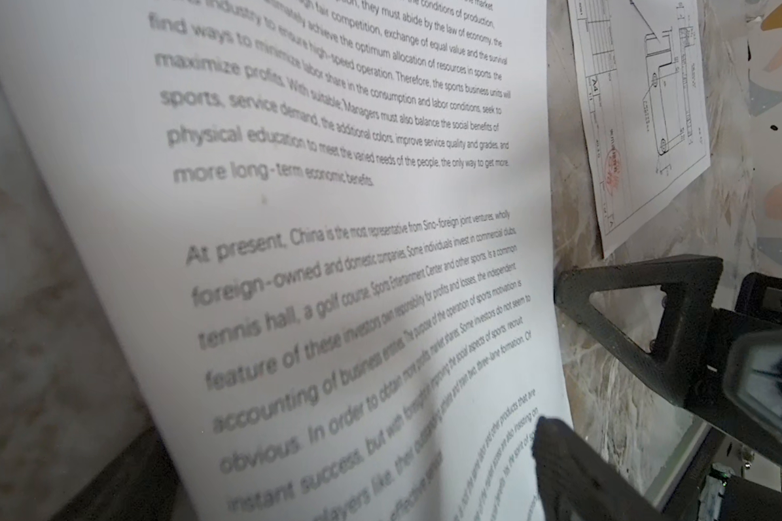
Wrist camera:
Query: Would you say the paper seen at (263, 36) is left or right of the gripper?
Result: left
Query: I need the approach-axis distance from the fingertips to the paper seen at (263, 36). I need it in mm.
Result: 50 millimeters
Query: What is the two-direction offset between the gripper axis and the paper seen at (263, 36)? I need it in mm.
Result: 20 millimeters to the left, 73 millimeters up
